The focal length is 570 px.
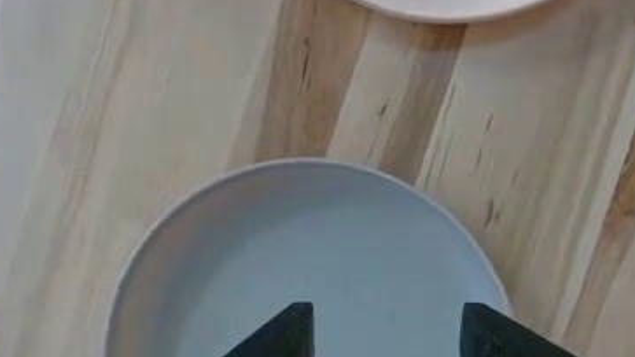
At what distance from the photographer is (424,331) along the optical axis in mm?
258

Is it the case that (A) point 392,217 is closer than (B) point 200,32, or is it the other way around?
(A) point 392,217

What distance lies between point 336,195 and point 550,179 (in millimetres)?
100

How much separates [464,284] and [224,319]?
11.5cm

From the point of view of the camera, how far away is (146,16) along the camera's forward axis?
28.8 centimetres

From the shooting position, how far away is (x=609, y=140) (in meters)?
0.259

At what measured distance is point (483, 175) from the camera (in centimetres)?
26.4

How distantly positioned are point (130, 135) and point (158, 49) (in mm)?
44

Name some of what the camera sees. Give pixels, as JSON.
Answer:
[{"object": "pale grey plate", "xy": [307, 296]}]

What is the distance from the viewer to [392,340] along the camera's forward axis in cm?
26.0

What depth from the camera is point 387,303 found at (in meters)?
0.262

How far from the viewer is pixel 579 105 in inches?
10.31

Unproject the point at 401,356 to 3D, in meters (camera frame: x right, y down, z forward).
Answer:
(0.040, 0.084, 0.259)

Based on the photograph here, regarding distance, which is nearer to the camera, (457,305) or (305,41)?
(457,305)

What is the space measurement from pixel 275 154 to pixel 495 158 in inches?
4.11

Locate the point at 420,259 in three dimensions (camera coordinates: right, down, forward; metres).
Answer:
(0.049, 0.038, 0.263)

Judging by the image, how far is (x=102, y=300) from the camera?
0.279 meters
